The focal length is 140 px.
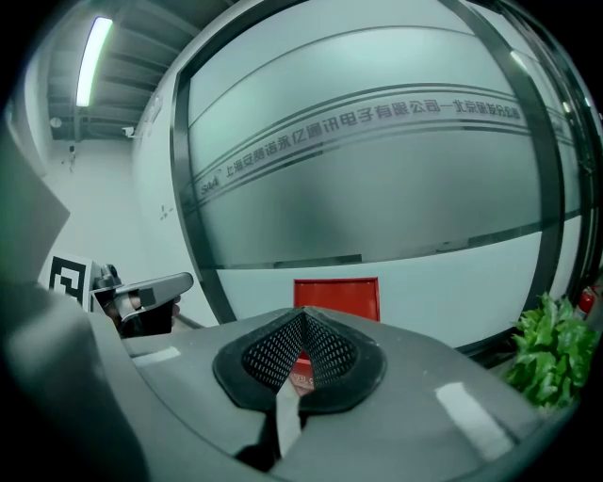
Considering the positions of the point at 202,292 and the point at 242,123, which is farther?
the point at 202,292

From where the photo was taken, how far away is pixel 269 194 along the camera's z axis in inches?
23.12

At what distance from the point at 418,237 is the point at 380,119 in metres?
0.440

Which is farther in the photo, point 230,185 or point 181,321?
point 181,321

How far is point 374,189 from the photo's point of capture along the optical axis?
442 mm

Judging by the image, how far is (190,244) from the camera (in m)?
0.765

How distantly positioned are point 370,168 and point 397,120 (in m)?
0.208

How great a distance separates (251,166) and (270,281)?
1.853 feet

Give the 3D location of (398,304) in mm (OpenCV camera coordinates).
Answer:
(393, 275, 491)

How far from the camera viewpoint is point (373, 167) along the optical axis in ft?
1.397

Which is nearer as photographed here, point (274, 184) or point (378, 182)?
point (378, 182)

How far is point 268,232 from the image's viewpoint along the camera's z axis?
0.630 metres

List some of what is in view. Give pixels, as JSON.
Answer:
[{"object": "red lid", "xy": [338, 297]}]

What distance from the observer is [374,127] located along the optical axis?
387 millimetres

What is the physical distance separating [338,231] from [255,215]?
381 millimetres

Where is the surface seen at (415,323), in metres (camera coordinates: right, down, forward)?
(0.504, 0.381, 0.476)

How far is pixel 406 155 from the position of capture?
375 mm

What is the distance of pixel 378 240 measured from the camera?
476 mm
